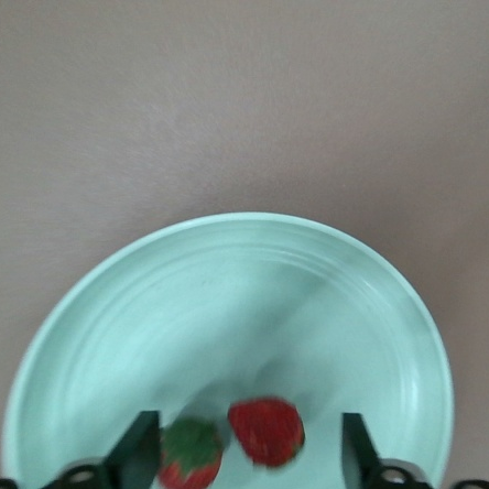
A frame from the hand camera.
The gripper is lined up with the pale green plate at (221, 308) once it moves 0.6 inches to the left and 1.6 inches up.
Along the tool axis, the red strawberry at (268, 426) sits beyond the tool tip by 0.7 inches.
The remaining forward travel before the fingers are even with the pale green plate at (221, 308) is 1.7 inches.
